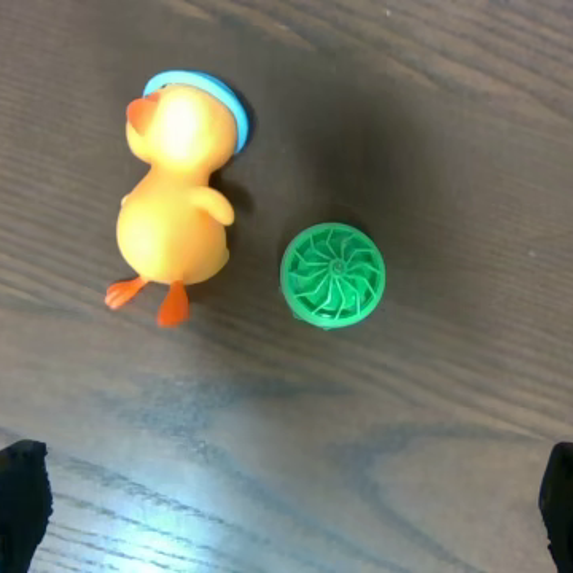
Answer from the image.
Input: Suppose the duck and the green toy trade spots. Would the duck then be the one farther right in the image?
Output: Yes.
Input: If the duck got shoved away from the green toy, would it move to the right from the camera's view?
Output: No.
